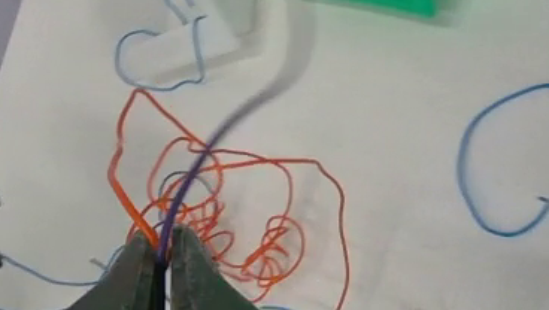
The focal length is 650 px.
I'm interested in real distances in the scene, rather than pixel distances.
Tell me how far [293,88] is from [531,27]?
15.2 cm

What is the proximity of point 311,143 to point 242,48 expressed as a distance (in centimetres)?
10.6

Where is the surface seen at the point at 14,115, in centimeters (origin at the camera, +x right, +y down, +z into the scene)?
(-29.5, -4.5, 69.6)

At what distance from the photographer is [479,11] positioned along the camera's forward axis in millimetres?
377

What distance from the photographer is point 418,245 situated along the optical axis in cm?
36.8

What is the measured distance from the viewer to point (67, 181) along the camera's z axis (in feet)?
1.97

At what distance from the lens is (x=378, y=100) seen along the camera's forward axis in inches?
15.96

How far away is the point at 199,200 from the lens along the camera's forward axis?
0.48 metres

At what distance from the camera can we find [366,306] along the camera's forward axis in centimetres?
37.8

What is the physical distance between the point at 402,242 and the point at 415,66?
4.06 inches

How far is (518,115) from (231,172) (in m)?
0.20

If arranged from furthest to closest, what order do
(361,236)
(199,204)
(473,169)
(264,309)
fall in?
(199,204) → (264,309) → (361,236) → (473,169)

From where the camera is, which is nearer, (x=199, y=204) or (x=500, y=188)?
(x=500, y=188)

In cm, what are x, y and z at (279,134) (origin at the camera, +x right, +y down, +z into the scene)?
(0.2, -1.4, 44.7)

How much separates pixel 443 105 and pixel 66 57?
0.42 metres

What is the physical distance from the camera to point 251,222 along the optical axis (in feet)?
1.46

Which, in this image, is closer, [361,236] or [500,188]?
[500,188]

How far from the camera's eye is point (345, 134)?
41.4cm

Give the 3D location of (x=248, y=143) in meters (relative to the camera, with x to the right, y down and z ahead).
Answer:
(-0.020, -0.008, 0.464)

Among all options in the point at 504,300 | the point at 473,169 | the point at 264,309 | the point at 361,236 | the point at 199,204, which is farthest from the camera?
the point at 199,204

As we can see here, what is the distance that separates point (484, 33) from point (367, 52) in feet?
0.23

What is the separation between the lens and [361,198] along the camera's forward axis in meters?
0.40

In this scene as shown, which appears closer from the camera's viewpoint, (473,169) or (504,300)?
(504,300)
